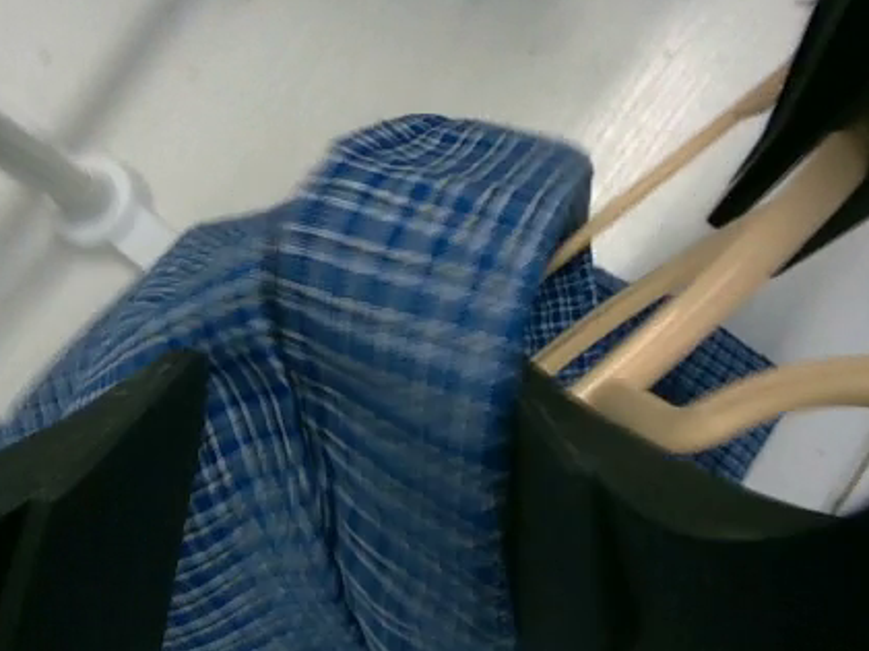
teleop check: sideways distance from claw to the shirt seen at <387, 389> in centimetres? Number only. Positive means left.
-1.0

